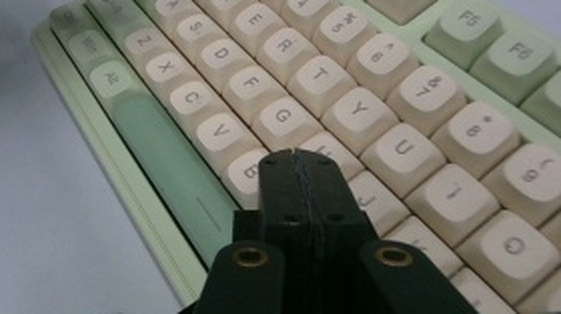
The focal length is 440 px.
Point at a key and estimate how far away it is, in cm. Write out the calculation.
Position in the image: (511, 255)
Edges: (485, 280), (534, 231)
Apparent size = √((534 - 485)² + (280 - 231)²) = 69 px
Physical size ≈ 1.7 cm
Depth = focal length × physical size / apparent size = 440 × 1.7 / 69 = 10.8 cm
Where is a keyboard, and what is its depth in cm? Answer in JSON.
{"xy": [283, 39], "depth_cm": 15.6}
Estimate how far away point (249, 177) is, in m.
0.132
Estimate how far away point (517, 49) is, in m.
0.128
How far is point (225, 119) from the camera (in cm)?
14.5
